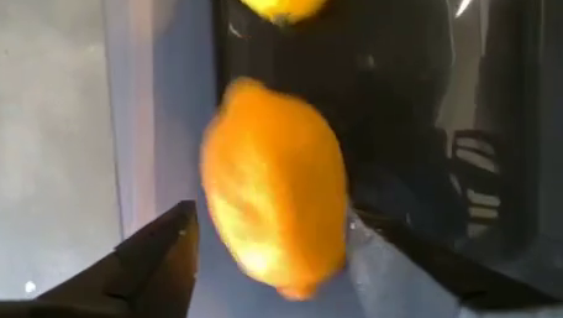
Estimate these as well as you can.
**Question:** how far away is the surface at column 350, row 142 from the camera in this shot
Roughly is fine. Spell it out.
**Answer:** one hundred sixty-one millimetres

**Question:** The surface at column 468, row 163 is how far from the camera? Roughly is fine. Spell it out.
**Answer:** one hundred fifty-three millimetres

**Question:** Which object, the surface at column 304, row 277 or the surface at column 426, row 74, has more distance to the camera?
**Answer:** the surface at column 426, row 74

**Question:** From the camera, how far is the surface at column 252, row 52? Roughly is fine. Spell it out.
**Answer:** one hundred sixty-five millimetres

